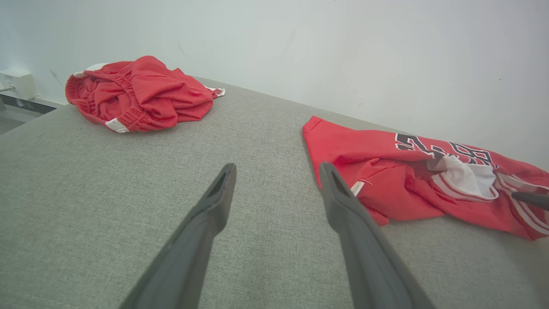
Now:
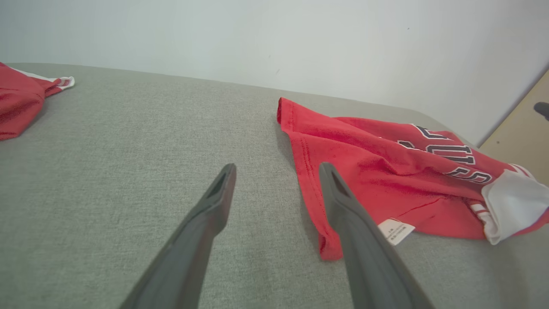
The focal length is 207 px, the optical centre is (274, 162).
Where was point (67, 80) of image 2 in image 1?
[220, 91]
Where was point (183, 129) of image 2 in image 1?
[297, 136]
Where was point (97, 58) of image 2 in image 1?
[224, 77]
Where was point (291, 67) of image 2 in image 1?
[375, 101]
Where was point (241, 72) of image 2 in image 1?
[329, 100]
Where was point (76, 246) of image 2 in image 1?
[239, 191]
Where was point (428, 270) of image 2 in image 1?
[497, 294]
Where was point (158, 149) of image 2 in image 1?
[282, 146]
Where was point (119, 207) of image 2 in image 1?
[263, 176]
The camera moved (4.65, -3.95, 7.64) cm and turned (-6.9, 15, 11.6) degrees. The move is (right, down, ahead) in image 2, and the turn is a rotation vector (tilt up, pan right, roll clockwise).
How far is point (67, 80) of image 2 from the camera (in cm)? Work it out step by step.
In image 1: (220, 91)
Lens distortion: too large to triangulate
Estimated depth ≈ 26.6 cm
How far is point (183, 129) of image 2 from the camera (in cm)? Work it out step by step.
In image 1: (297, 136)
Lens distortion: small
Without the rotation = (297, 136) rotated by (6.9, -15, -11.6) degrees = (234, 111)
Disparity in x = 234 − 183 = 51 px
Pixels from centre = 234 − 274 = -40 px
Depth = (focal length × move right − pixels from centre × move ahead) ÷ disparity = (207 × 4.65 − (-40) × 7.64) ÷ 51 = (962.55 − (-305.6)) ÷ 51 = 1268.15 ÷ 51 = 24.9 cm
